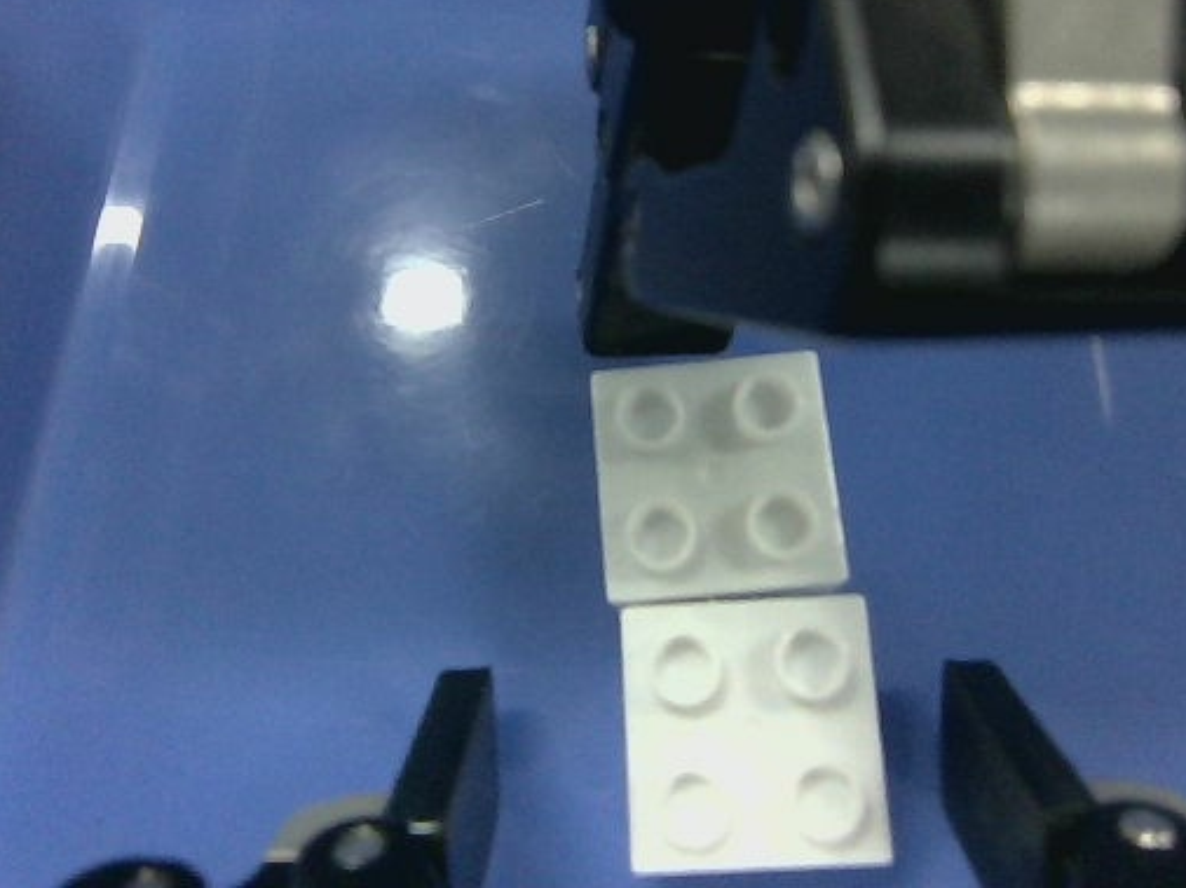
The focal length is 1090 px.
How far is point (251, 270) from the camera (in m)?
0.183
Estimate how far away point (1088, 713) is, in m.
0.152
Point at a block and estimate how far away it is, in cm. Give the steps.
Pixel: (753, 722)
Edge pixels: (626, 741), (876, 729)
Span in pixels = √((876 − 626)² + (741 − 729)²) = 250 px
Real span ≈ 3.1 cm
Depth = focal length × real span ÷ span in pixels = 1090 × 3.1 ÷ 250 = 13.5 cm
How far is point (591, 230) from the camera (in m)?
0.142
